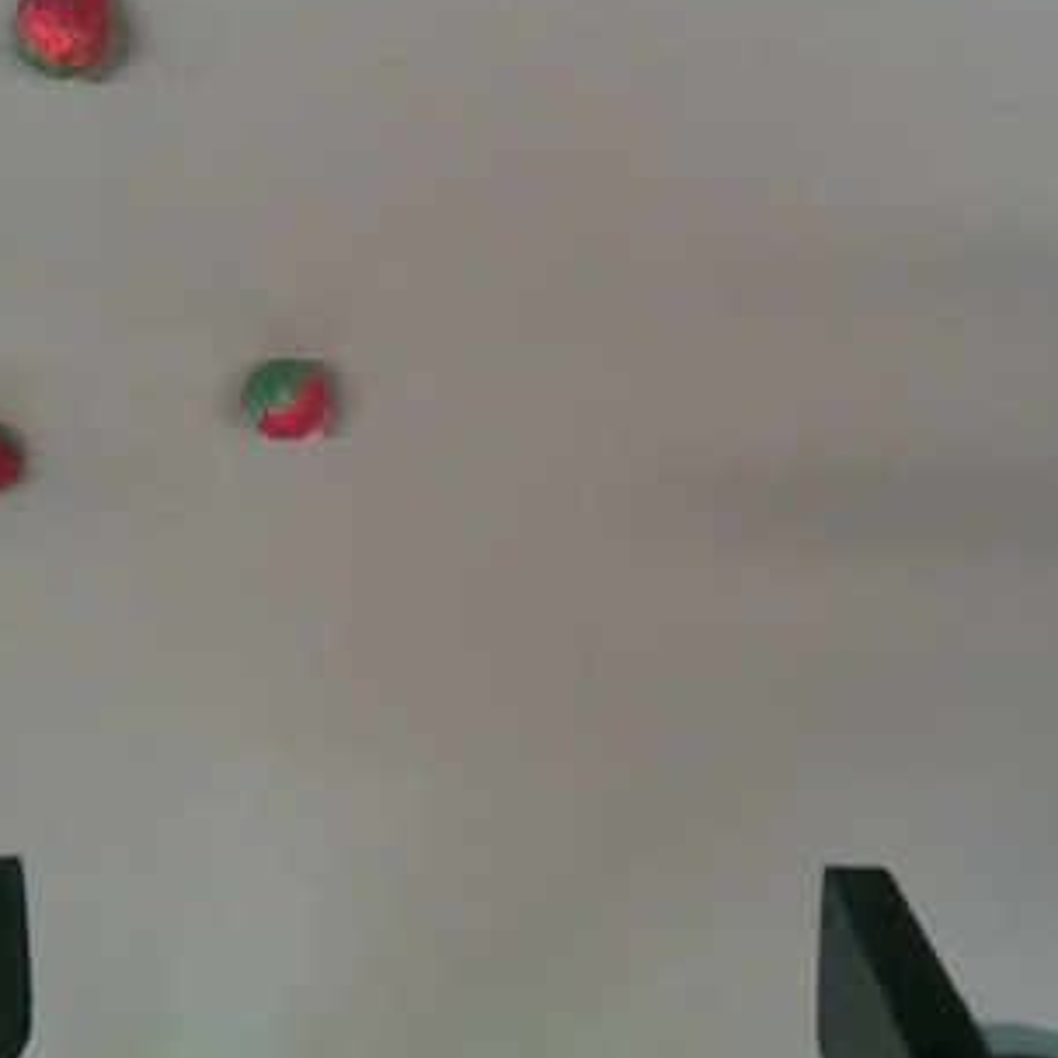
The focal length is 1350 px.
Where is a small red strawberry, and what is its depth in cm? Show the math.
Position in the image: (57, 15)
Endpoints: (15, 24), (109, 24)
Size in pixels = 109 - 15 = 94 px
Actual size ≈ 3.1 cm
Distance from the camera = focal length · actual size / size in pixels = 1350 · 3.1 / 94 = 44.5 cm
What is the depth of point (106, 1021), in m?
0.644
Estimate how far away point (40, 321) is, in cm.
52.6
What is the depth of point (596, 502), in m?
0.556
